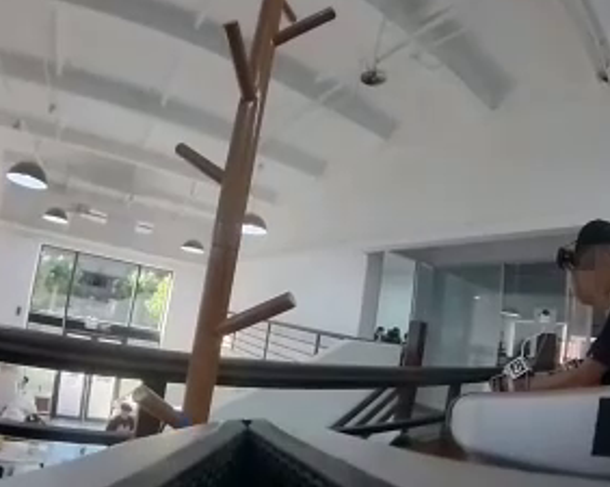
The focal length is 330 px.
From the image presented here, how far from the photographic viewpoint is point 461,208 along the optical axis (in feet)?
11.741

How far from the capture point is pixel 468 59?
2.894 meters

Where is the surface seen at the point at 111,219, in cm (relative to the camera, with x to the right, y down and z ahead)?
(-389.9, -52.5, 587.3)

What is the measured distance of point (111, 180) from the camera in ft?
17.271

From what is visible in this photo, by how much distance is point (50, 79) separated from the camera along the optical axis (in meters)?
3.161

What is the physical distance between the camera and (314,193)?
5.539 metres

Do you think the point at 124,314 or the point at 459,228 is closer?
the point at 459,228

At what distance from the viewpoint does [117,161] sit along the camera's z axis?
200.74 inches

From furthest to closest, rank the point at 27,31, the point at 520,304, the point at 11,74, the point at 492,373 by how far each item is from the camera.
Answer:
the point at 520,304 → the point at 11,74 → the point at 27,31 → the point at 492,373

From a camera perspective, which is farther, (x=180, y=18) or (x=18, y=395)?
(x=18, y=395)

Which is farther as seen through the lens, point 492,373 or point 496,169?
point 496,169

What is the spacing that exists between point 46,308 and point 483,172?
293.09 inches

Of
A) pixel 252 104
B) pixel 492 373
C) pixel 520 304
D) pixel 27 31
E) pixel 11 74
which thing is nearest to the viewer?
pixel 252 104

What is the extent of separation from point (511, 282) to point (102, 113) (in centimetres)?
642.9

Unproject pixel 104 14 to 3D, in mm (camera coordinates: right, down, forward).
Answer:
(-1831, -2279, 2425)

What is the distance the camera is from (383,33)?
9.106 feet

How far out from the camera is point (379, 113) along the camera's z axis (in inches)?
158.73

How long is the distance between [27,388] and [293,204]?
6454 millimetres

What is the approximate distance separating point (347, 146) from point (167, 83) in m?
2.623

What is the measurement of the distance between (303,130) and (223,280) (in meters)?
4.477

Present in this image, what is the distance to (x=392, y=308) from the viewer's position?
492.7 centimetres

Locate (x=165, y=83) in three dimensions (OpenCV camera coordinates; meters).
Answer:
(-1.715, -2.084, 3.694)

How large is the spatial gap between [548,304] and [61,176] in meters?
8.139
